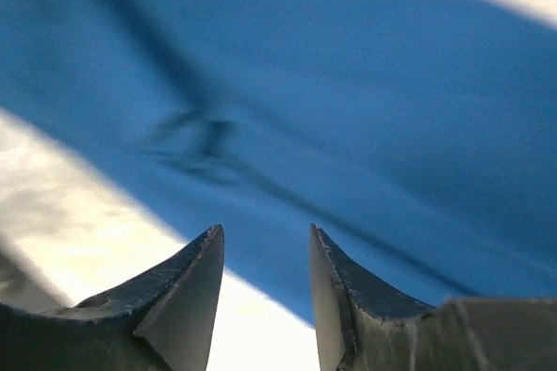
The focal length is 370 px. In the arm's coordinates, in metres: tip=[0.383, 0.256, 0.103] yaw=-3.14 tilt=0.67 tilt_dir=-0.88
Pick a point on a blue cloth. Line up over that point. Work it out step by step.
Blue cloth: at (376, 105)
Going straight down, the gripper lands at: (331, 175)
Error right in the picture ~ 0.023 m
Error up in the picture ~ 0.042 m
Picture right, in the arm's axes = (cos(yaw), sin(yaw)) = (cos(-3.14), sin(-3.14)) = (-1.000, -0.002)
Picture up, in the arm's axes = (-sin(yaw), cos(yaw)) = (0.002, -1.000)
Move = error right * picture right + error up * picture up = 0.023 * (-1.000, -0.002) + 0.042 * (0.002, -1.000) = (-0.023, -0.042) m
Target = tip + move = (0.383, 0.256) + (-0.023, -0.042) = (0.360, 0.214) m
Length of the move = sqrt((-0.023)**2 + (-0.042)**2) = 0.048 m
Lined up already (within 0.02 m)? 0.048 >= 0.02, so no
